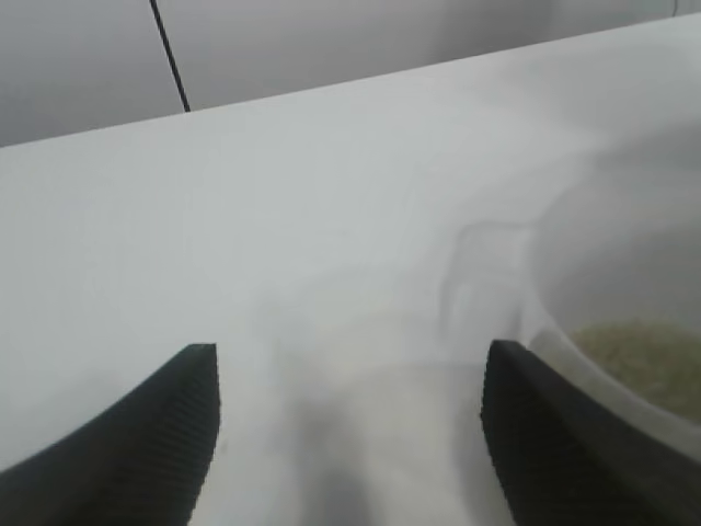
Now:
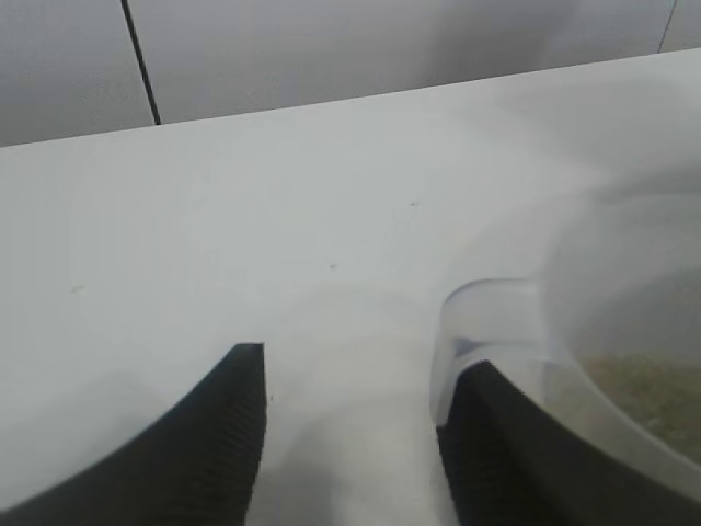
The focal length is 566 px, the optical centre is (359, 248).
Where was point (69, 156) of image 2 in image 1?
[109, 146]
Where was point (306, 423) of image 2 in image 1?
[325, 374]
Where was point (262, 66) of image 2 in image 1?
[282, 53]
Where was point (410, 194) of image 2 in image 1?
[421, 169]
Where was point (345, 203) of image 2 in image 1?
[360, 179]
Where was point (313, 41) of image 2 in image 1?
[330, 26]
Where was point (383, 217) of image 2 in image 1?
[396, 191]
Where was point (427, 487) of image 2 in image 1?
[432, 425]
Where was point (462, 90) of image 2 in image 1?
[474, 67]
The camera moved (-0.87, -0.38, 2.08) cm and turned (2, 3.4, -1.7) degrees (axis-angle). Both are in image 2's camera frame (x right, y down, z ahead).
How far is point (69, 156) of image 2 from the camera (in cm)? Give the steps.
Match in image 1: (109, 146)
Lens distortion: small
Without the rotation = (109, 146) rotated by (-2, -3.4, 1.7) degrees = (72, 156)
Disparity in x = 72 - 69 = 3 px, too small to triangulate
Depth ≈ 29.9 cm
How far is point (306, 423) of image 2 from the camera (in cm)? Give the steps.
Match in image 1: (325, 374)
Lens distortion: small
Without the rotation = (325, 374) rotated by (-2, -3.4, 1.7) degrees = (287, 394)
Disparity in y = 394 - 423 = -29 px
Pixels from centre = 394 - 248 = 146 px
Depth = (focal length × move down - pixels from centre × move ahead) / disparity = (566 × (-0.38) - 146 × 2.08) / (-29) = (-215.08 - 303.68) / (-29) = -518.76 / (-29) = 17.9 cm
